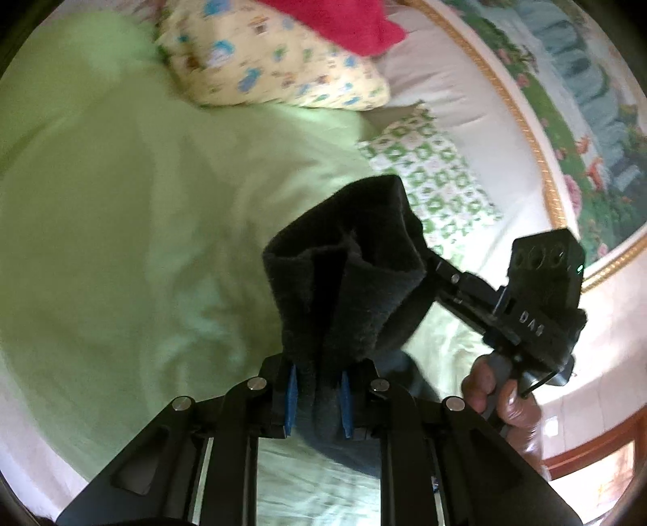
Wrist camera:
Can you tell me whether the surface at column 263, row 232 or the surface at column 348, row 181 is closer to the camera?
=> Pretty sure it's the surface at column 263, row 232.
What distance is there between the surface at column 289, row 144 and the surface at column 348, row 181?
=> 12.1 cm or so.
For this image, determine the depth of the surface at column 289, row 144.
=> The camera is 29.6 cm from the surface at column 289, row 144.
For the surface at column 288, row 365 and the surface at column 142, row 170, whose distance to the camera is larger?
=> Farther: the surface at column 142, row 170
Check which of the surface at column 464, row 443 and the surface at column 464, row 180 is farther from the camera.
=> It's the surface at column 464, row 180.
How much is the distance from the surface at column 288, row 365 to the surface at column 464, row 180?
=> Around 58.8 cm.
